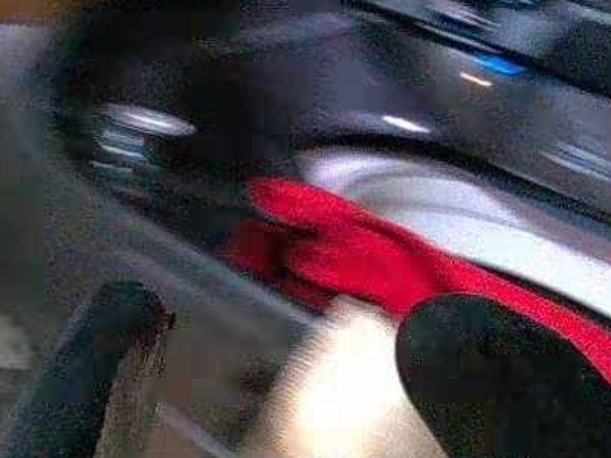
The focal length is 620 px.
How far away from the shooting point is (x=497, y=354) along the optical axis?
7.7cm

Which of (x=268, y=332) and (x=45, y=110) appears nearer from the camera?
(x=268, y=332)

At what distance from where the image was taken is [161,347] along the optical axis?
3.75 inches

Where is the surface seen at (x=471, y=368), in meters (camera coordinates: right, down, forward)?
(0.021, 0.018, 0.082)

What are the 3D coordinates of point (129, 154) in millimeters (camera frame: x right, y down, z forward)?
(-67, -28, 232)

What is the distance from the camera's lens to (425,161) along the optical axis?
1.667 feet

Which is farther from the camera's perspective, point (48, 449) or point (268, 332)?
point (268, 332)

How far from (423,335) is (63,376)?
0.053 m

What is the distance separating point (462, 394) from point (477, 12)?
45.2 centimetres

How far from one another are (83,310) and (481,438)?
57 millimetres

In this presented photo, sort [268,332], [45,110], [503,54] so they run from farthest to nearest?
[503,54] → [45,110] → [268,332]

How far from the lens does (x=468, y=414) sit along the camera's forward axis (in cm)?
8.4

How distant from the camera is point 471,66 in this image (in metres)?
0.497

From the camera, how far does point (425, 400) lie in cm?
9.6

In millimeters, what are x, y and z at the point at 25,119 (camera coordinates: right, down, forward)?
(-96, -38, 206)

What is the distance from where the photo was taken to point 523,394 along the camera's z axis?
71 mm

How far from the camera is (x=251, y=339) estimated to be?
15.5 centimetres

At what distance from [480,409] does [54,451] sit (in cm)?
5.3

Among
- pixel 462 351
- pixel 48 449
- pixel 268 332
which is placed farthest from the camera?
pixel 268 332

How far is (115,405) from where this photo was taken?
0.211 feet

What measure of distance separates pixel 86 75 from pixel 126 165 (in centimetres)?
4.1

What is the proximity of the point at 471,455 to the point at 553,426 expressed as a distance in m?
0.022
